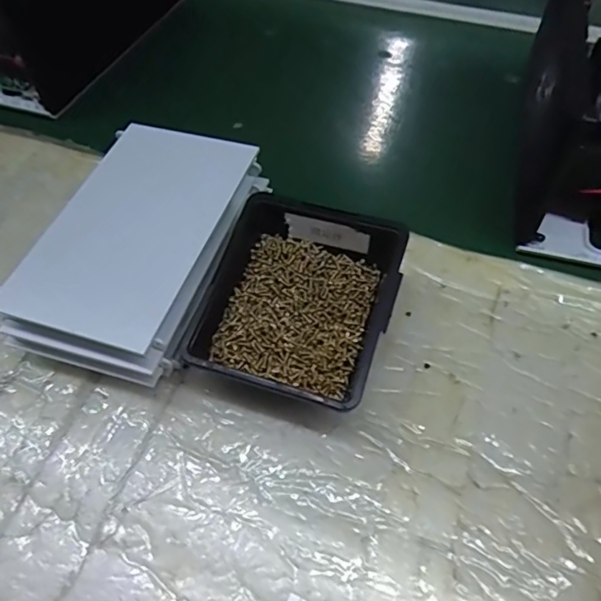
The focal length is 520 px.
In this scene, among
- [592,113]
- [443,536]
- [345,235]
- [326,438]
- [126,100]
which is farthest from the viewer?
[126,100]

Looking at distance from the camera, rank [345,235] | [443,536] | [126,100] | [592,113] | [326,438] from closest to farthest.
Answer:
[443,536], [326,438], [345,235], [592,113], [126,100]

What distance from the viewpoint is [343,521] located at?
1.037ft

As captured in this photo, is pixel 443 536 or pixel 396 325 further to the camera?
pixel 396 325

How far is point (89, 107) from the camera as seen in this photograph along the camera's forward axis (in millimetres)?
641

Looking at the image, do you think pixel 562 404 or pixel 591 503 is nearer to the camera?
pixel 591 503

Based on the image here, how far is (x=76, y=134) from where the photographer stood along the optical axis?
2.112ft

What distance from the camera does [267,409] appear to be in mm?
362

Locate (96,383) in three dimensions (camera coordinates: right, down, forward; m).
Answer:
(-0.149, 0.060, 0.377)

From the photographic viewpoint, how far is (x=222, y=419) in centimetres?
35.7

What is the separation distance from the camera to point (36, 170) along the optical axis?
0.553 metres

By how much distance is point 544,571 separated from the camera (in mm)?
298

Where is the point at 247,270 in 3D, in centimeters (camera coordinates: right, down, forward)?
(-3.9, -2.3, 38.4)

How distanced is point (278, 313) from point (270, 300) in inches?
0.46

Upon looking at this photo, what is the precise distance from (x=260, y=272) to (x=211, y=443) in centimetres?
12.6

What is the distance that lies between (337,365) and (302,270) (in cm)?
8.2

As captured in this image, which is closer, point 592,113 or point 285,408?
point 285,408

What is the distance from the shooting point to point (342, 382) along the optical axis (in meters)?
0.335

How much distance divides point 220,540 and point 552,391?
24.3cm

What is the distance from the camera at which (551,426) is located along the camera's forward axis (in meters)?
0.344

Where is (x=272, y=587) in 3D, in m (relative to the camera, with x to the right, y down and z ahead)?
(-0.016, 0.165, 0.297)

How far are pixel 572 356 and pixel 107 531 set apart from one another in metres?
0.336

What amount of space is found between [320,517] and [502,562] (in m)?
0.108
